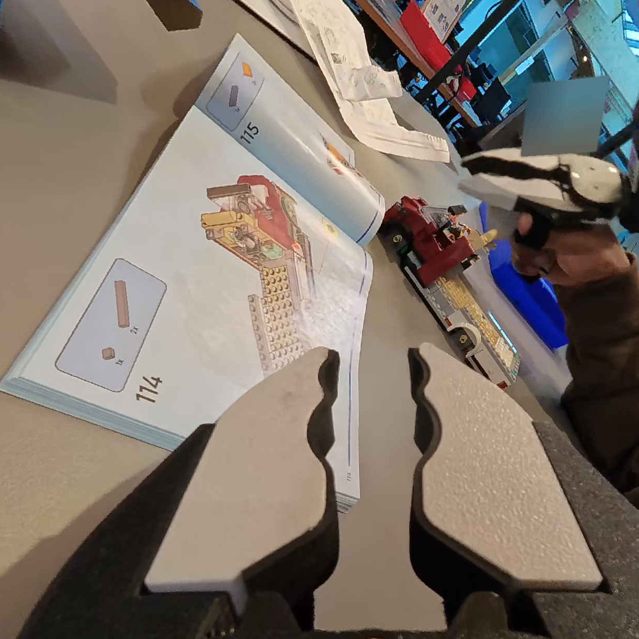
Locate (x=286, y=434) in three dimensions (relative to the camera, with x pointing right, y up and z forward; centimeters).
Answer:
(-0.6, -2.5, 8.9)

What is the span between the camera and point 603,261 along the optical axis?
382 mm

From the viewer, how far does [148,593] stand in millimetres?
60

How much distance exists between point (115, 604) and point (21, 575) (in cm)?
6.2

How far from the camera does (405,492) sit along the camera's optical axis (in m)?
0.20

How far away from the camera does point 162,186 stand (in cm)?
20.5

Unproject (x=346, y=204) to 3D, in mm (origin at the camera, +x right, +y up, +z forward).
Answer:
(22, 72, 289)

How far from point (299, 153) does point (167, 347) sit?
0.529ft

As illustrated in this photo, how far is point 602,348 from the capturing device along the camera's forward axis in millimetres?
402

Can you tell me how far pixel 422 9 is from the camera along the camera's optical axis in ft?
8.68

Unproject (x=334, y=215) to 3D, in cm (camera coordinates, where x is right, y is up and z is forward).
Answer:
(1.4, 6.5, 29.0)

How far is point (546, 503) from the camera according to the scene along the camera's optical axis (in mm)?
65

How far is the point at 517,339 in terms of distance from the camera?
20.40 inches

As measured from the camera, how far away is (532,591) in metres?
0.05

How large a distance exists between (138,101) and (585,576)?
26.9 centimetres
